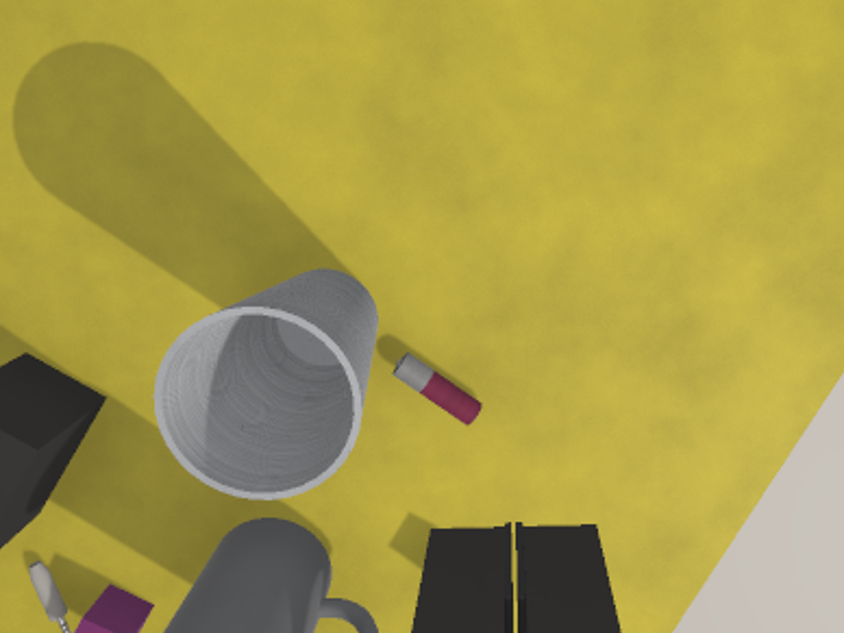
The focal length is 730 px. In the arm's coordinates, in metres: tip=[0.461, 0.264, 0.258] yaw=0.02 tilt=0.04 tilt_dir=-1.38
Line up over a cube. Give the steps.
Cube: pixel (107, 631)
Spot straight below the gripper: (504, 255)
Gap right in the picture ≈ -0.219 m
Gap up in the picture ≈ -0.198 m
Picture right, in the arm's axes = (cos(yaw), sin(yaw)) = (cos(0.02), sin(0.02)) = (1.000, 0.020)
Picture up, in the arm's axes = (-sin(yaw), cos(yaw)) = (-0.020, 1.000)
Move = gap right · picture right + gap up · picture up = -0.219 · (1.000, 0.020) + (-0.198) · (-0.020, 1.000) = (-0.215, -0.202) m
New position = tip + move = (0.461, 0.264) + (-0.215, -0.202) = (0.246, 0.062) m
Length of the move = √((-0.215)² + (-0.202)²) = 0.295 m
Lined up before the move (within 0.02 m)? 0.295 ≥ 0.02, so no
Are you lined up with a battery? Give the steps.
Battery: pixel (438, 388)
Spot straight below the gripper: (504, 255)
Gap right in the picture ≈ -0.036 m
Gap up in the picture ≈ -0.068 m
Picture right, in the arm's axes = (cos(yaw), sin(yaw)) = (cos(0.02), sin(0.02)) = (1.000, 0.020)
Picture up, in the arm's axes = (-sin(yaw), cos(yaw)) = (-0.020, 1.000)
Move = gap right · picture right + gap up · picture up = -0.036 · (1.000, 0.020) + (-0.068) · (-0.020, 1.000) = (-0.035, -0.069) m
New position = tip + move = (0.461, 0.264) + (-0.035, -0.069) = (0.426, 0.195) m
Length of the move = √((-0.035)² + (-0.069)²) = 0.077 m
Lined up (within 0.02 m)? 0.077 ≥ 0.02, so no
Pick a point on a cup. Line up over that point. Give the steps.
Cup: pixel (270, 386)
Spot straight below the gripper: (504, 255)
Gap right in the picture ≈ -0.116 m
Gap up in the picture ≈ -0.054 m
Picture right, in the arm's axes = (cos(yaw), sin(yaw)) = (cos(0.02), sin(0.02)) = (1.000, 0.020)
Picture up, in the arm's axes = (-sin(yaw), cos(yaw)) = (-0.020, 1.000)
Move = gap right · picture right + gap up · picture up = -0.116 · (1.000, 0.020) + (-0.054) · (-0.020, 1.000) = (-0.115, -0.056) m
New position = tip + move = (0.461, 0.264) + (-0.115, -0.056) = (0.346, 0.208) m
Length of the move = √((-0.115)² + (-0.056)²) = 0.128 m
Lined up before the move (within 0.02 m)? 0.128 ≥ 0.02, so no
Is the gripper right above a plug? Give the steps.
Plug: pixel (48, 594)
Spot straight below the gripper: (504, 255)
Gap right in the picture ≈ -0.262 m
Gap up in the picture ≈ -0.189 m
Picture right, in the arm's axes = (cos(yaw), sin(yaw)) = (cos(0.02), sin(0.02)) = (1.000, 0.020)
Picture up, in the arm's axes = (-sin(yaw), cos(yaw)) = (-0.020, 1.000)
Move = gap right · picture right + gap up · picture up = -0.262 · (1.000, 0.020) + (-0.189) · (-0.020, 1.000) = (-0.258, -0.194) m
New position = tip + move = (0.461, 0.264) + (-0.258, -0.194) = (0.203, 0.070) m
Length of the move = √((-0.258)² + (-0.194)²) = 0.323 m
Lined up (within 0.02 m)? 0.323 ≥ 0.02, so no
